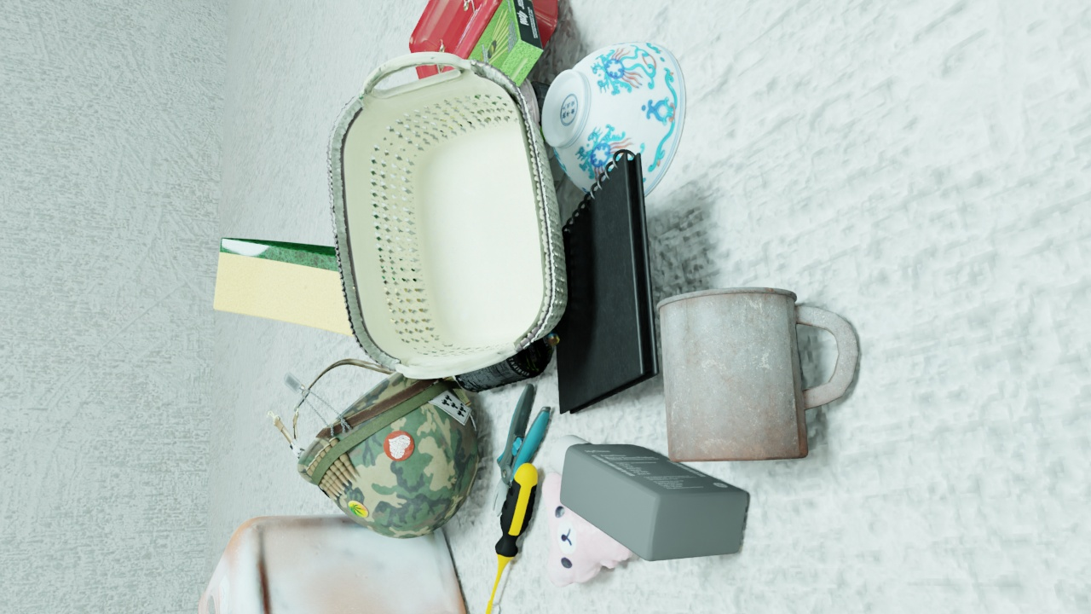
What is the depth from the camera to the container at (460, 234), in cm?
66.2
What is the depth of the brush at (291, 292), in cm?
85.8
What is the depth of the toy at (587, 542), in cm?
66.0
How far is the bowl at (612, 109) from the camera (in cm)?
67.7
